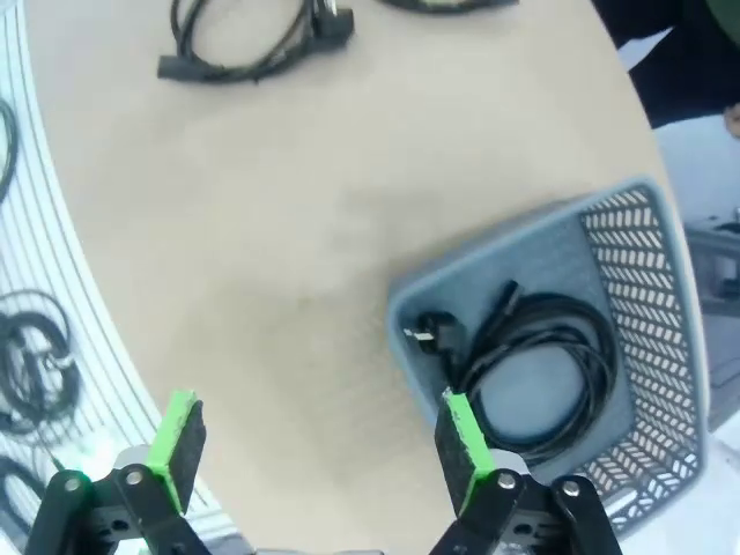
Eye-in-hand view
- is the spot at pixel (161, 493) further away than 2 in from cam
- yep
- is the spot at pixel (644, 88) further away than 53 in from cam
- nope
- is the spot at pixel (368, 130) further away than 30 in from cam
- nope
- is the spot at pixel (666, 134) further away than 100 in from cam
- nope
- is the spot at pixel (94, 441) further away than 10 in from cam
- yep
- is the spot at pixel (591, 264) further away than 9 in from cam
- yep
